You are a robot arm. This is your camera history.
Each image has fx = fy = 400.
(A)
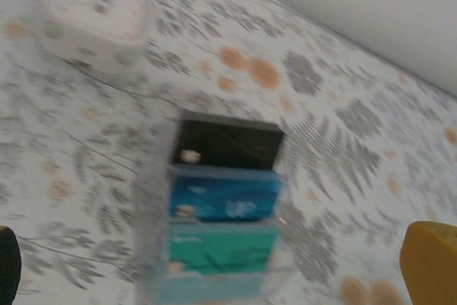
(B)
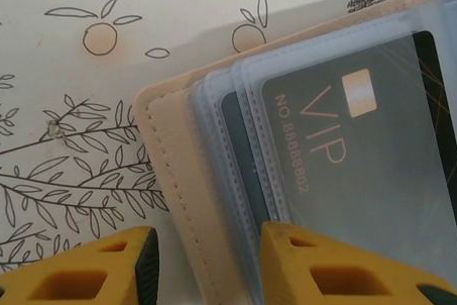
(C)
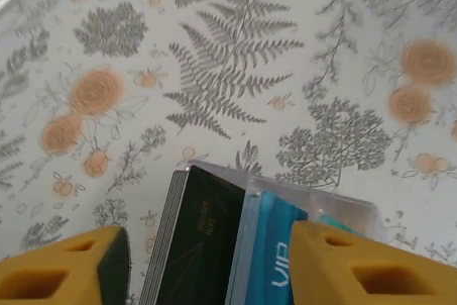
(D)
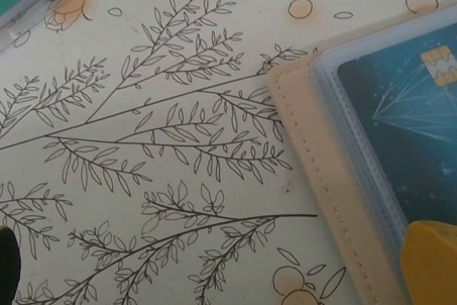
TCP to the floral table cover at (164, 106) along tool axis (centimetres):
5.3
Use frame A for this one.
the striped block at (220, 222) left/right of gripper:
right
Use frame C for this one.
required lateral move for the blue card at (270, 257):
right
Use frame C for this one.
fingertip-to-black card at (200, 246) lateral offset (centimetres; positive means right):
-0.3
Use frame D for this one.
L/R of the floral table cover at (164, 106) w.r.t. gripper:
left
